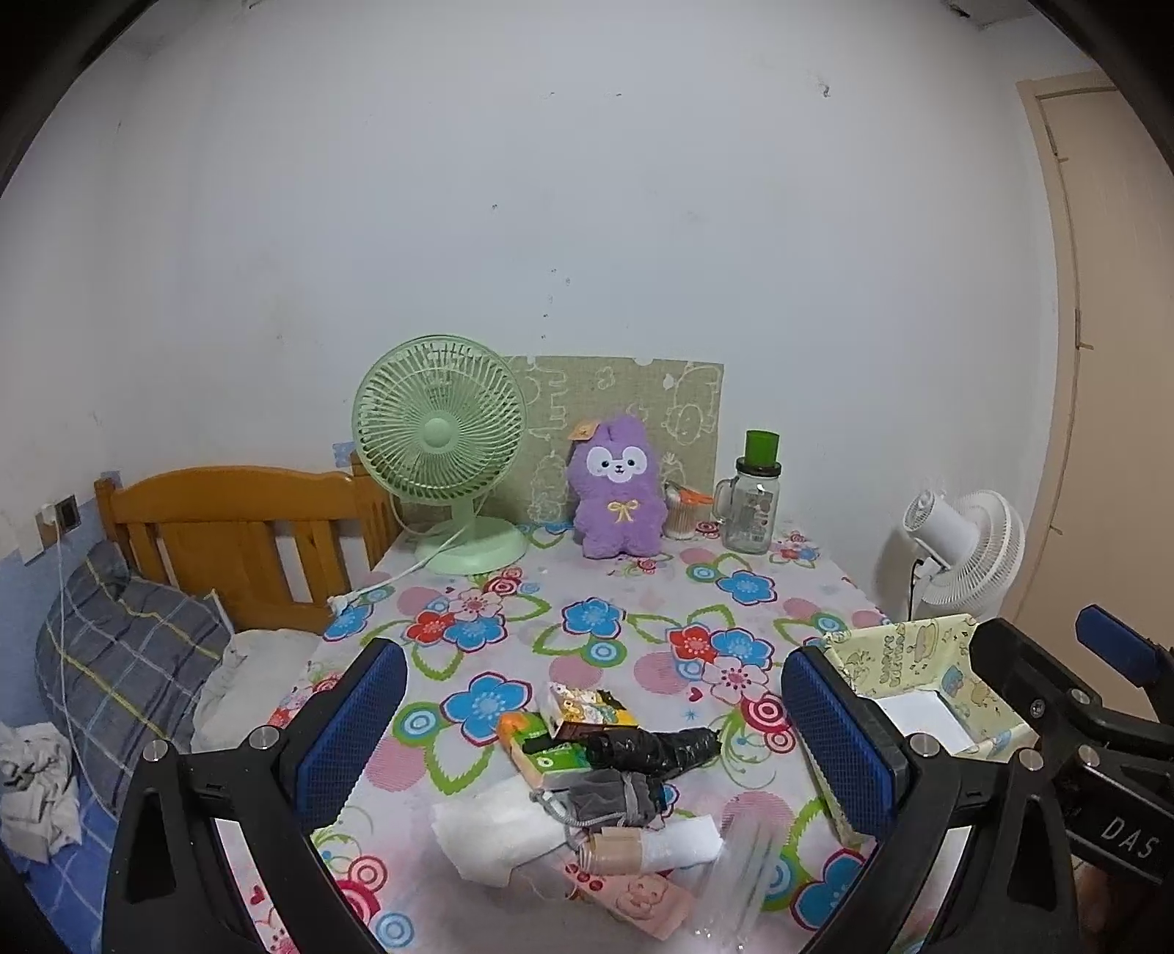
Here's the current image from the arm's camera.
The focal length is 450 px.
(1) So how long's the purple plush toy?
A) 10.7 cm B) 21.2 cm
Solution: B
(2) Edge to edge, how wide is the purple plush toy?
A) 12.6 cm B) 23.9 cm
Solution: A
(3) which one is more distant the purple plush toy or the green desk fan
A) the green desk fan B) the purple plush toy
Solution: B
